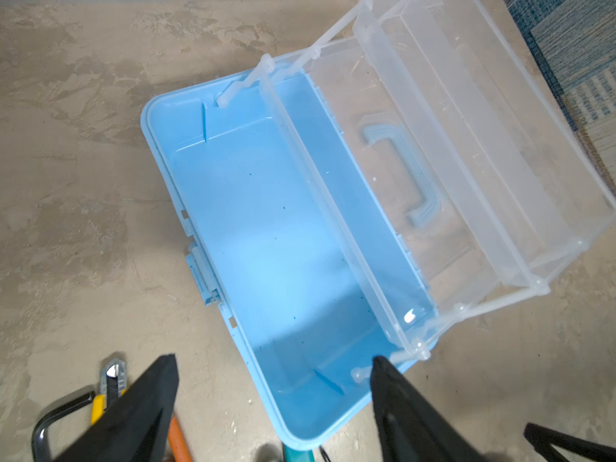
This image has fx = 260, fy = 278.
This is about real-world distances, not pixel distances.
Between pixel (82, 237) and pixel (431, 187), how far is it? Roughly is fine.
16 inches or so.
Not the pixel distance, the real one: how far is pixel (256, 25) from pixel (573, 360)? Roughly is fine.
Straight line: 22 inches.
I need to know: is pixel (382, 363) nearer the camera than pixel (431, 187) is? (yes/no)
yes
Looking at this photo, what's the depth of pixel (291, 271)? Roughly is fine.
That's 11 inches.
